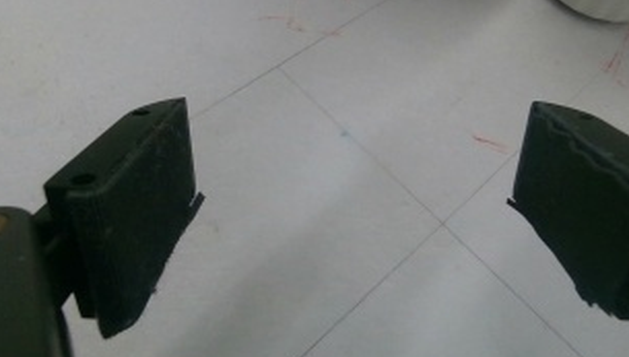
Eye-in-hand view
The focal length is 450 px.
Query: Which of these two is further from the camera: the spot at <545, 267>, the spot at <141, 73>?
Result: the spot at <141, 73>
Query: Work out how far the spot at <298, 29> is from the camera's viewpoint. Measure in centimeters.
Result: 20.0 cm
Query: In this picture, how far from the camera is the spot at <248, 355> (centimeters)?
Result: 13.5 cm
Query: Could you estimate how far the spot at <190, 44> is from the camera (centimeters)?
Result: 19.2 cm
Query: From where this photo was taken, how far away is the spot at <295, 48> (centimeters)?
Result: 19.4 cm
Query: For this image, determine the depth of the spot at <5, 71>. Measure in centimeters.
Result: 18.0 cm
